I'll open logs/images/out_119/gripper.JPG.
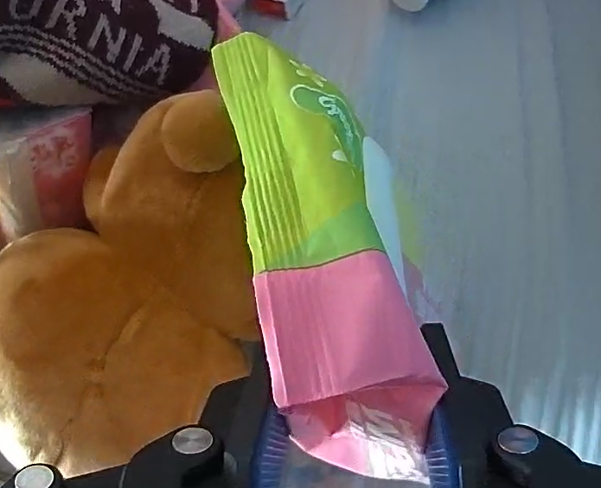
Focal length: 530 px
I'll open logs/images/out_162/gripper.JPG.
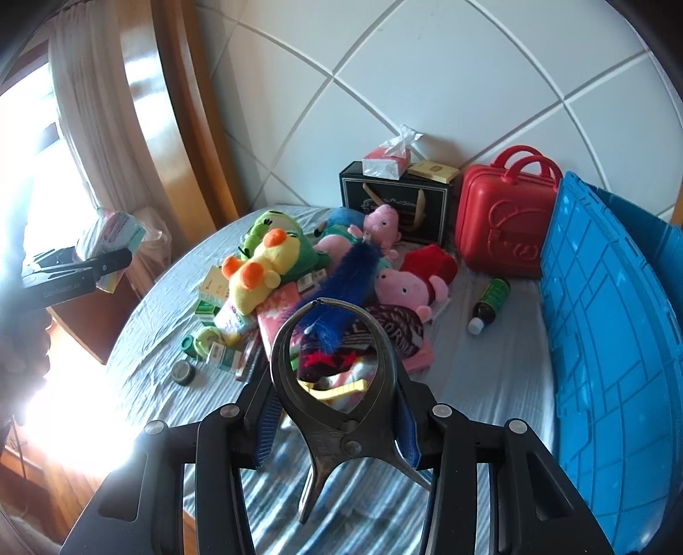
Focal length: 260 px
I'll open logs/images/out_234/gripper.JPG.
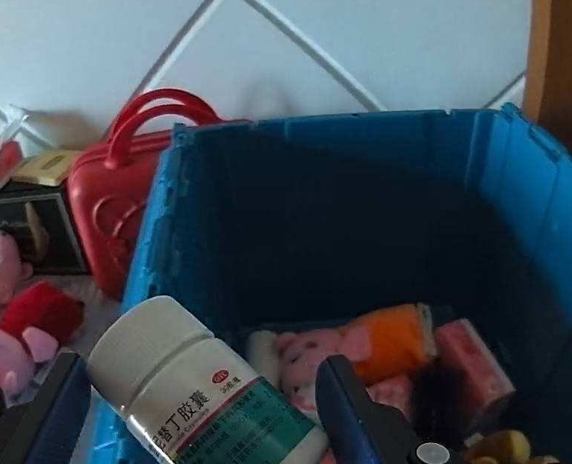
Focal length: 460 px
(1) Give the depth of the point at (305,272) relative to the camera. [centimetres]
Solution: About 60.9 cm.
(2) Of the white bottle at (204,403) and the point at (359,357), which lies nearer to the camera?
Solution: The white bottle at (204,403).
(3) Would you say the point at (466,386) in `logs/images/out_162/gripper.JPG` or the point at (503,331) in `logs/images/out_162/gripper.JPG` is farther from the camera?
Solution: The point at (503,331) in `logs/images/out_162/gripper.JPG`.
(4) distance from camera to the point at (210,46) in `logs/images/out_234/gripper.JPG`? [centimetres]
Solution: About 65.1 cm.
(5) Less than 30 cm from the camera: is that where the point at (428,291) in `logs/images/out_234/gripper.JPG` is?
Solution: No.
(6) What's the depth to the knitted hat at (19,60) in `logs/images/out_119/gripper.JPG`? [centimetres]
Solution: About 16.7 cm.
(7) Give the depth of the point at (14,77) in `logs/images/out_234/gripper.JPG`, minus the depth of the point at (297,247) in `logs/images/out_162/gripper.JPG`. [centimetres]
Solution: 21.1 cm.
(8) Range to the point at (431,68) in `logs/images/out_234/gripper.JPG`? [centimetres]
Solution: About 66.2 cm.
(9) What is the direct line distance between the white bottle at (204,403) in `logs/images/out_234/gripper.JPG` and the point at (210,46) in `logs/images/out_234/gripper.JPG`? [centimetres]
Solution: About 64.6 cm.
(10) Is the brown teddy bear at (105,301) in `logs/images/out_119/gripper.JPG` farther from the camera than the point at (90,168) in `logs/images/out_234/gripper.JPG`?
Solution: No.
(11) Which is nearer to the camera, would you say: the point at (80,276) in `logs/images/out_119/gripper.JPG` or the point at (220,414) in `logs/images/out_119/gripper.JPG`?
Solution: The point at (220,414) in `logs/images/out_119/gripper.JPG`.
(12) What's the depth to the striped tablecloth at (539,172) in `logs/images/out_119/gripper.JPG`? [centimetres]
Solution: About 26.5 cm.
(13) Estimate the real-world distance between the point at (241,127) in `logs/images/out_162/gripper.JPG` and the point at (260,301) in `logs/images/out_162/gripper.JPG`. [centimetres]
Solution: About 72.0 cm.
